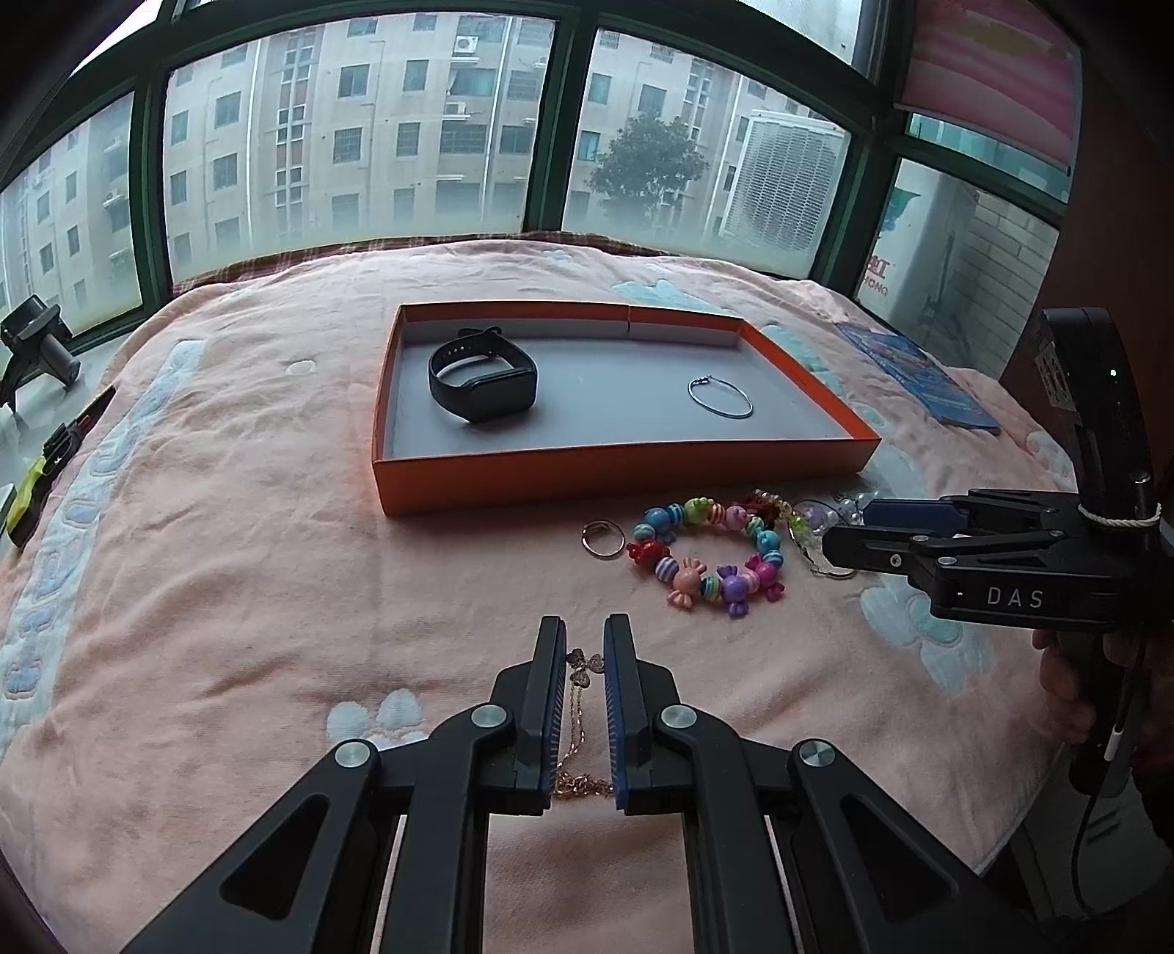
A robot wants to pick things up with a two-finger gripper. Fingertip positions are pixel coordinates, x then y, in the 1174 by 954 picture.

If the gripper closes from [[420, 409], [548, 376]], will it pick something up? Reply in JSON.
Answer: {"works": true}

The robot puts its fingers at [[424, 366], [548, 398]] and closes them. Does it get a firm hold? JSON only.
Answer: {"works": true}

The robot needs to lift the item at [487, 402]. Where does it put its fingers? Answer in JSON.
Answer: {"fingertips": [[413, 380], [549, 379]]}

